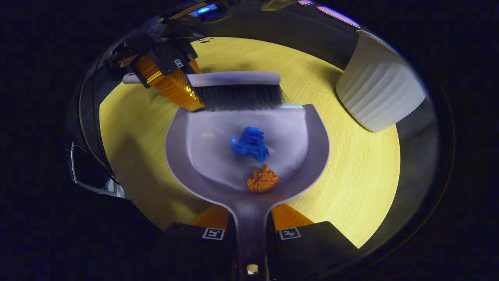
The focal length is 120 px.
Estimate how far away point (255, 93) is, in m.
0.159
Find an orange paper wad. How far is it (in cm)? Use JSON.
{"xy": [263, 179], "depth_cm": 14.5}
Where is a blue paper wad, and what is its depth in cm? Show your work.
Pixel: (250, 143)
Endpoints: (240, 136), (266, 156)
Size in pixels = sqrt((266 - 240)^2 + (156 - 136)^2) = 33 px
Physical size: about 4.5 cm
Distance from the camera = focal length * physical size / size in pixels = 120 * 4.5 / 33 = 16.4 cm
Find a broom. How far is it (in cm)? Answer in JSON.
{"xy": [237, 88], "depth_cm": 15.3}
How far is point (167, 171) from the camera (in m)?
0.157
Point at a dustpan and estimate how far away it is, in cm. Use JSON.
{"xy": [312, 156], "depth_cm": 14.4}
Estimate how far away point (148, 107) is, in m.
0.204
